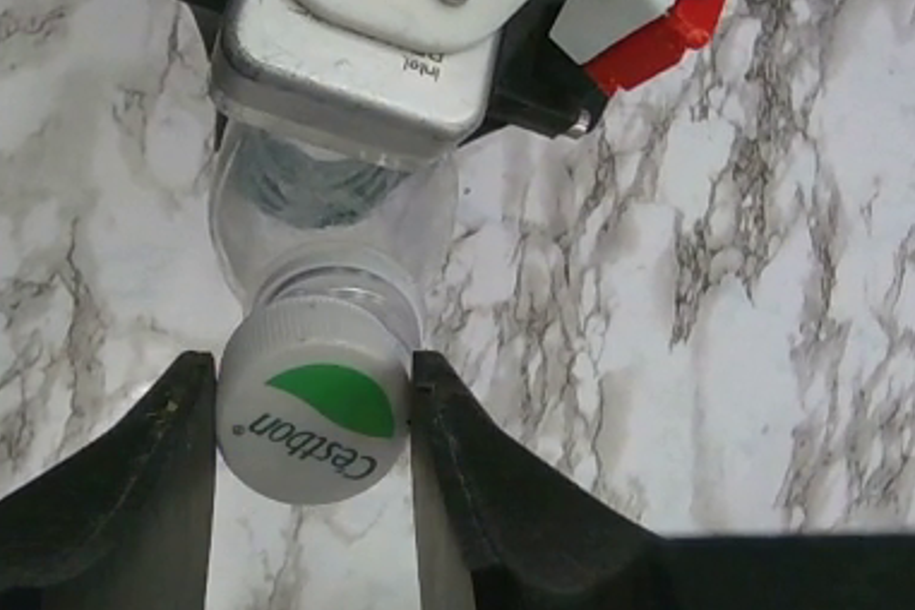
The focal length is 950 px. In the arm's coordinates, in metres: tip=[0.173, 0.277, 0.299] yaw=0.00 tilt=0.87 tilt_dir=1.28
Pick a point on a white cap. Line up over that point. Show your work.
White cap: pixel (313, 371)
Spot straight below the gripper: (316, 374)
Gap right in the picture ~ -0.002 m
Gap up in the picture ~ 0.001 m
Picture right, in the arm's axes = (cos(yaw), sin(yaw)) = (cos(0.00), sin(0.00)) = (1.000, 0.000)
Picture up, in the arm's axes = (-sin(yaw), cos(yaw)) = (0.000, 1.000)
Move = gap right * picture right + gap up * picture up = -0.002 * (1.000, 0.000) + 0.001 * (0.000, 1.000) = (-0.002, 0.001) m
Target = tip + move = (0.173, 0.277) + (-0.002, 0.001) = (0.171, 0.278) m
Length of the move = sqrt((-0.002)**2 + 0.001**2) = 0.002 m
Lined up before moving (within 0.02 m)? 0.002 < 0.02, so yes
